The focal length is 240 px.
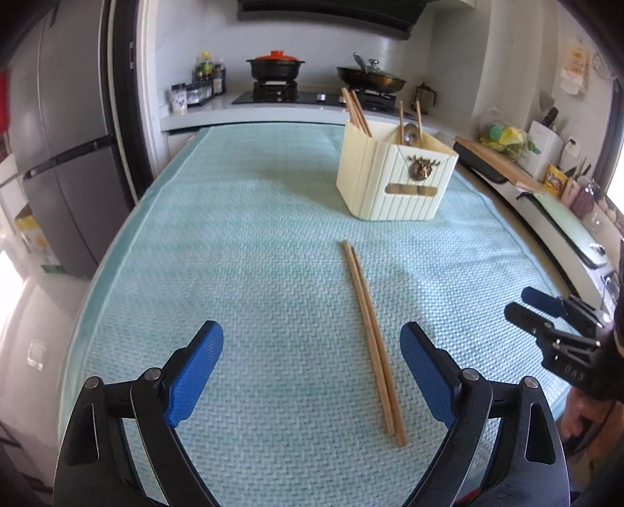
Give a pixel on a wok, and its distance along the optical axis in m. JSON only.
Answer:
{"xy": [370, 78], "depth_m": 0.745}

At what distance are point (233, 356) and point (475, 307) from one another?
0.943ft

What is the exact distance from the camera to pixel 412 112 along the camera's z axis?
3.343 feet

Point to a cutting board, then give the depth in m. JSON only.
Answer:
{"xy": [499, 163], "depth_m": 0.523}

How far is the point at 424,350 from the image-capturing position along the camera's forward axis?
8.6 cm

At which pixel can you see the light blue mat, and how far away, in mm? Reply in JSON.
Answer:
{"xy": [253, 241], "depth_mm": 303}

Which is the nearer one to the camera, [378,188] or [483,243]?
[378,188]

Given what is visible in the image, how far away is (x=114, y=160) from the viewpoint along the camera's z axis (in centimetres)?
60.9

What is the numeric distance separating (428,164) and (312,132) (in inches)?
18.02

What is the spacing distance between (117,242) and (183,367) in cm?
32.5

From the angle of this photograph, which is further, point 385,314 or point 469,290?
point 469,290

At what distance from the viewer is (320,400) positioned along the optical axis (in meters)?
0.174

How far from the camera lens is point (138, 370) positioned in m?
0.165

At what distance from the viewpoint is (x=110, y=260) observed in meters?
0.251

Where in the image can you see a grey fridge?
(66, 156)

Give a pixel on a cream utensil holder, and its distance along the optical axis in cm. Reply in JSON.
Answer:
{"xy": [394, 177], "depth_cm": 30.1}

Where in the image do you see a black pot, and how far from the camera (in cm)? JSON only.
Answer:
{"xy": [277, 66], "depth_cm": 72.8}

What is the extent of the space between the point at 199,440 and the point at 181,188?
39.8 centimetres

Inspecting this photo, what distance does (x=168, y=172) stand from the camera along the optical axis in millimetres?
435

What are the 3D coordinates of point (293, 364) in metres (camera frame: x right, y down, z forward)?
(-0.014, 0.092, 0.196)

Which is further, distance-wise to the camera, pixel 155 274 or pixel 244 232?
pixel 244 232

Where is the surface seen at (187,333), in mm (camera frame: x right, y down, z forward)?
(-118, 73, 203)

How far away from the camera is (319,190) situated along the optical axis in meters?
0.406
